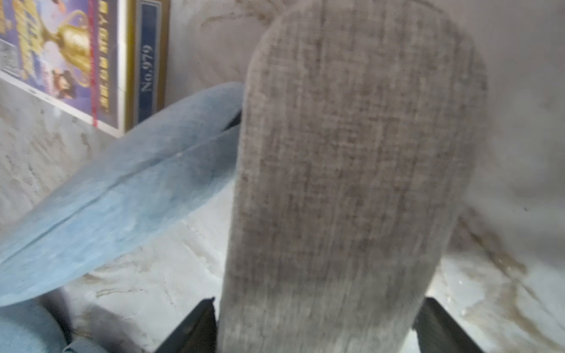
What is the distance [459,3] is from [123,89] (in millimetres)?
125

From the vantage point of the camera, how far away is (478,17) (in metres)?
0.074

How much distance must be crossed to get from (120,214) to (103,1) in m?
0.079

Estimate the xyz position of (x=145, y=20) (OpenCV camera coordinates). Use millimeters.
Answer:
(-53, -57, 116)

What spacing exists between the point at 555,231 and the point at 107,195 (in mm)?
135

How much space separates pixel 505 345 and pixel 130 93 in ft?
0.563

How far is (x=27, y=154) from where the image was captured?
8.25 inches

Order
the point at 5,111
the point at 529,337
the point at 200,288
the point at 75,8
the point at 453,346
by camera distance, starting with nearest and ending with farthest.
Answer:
the point at 453,346 < the point at 529,337 < the point at 75,8 < the point at 200,288 < the point at 5,111

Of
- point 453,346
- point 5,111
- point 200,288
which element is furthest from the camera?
point 5,111

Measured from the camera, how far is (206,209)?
0.150 meters

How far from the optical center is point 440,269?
0.343 ft

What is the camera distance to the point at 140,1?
0.112 metres

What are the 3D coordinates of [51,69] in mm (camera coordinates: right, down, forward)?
(-102, -46, 141)

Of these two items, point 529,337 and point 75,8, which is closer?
point 529,337

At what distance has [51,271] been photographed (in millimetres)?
99

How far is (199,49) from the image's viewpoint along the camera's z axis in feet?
0.397

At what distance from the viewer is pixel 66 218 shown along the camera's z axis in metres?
0.092

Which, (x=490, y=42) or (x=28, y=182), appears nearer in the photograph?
(x=490, y=42)

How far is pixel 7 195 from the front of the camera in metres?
0.240

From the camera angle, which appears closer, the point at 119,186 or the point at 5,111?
the point at 119,186

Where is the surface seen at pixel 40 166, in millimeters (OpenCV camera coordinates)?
(-152, -8, 207)

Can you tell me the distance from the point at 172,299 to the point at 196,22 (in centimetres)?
14.7

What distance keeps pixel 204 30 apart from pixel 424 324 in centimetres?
12.8
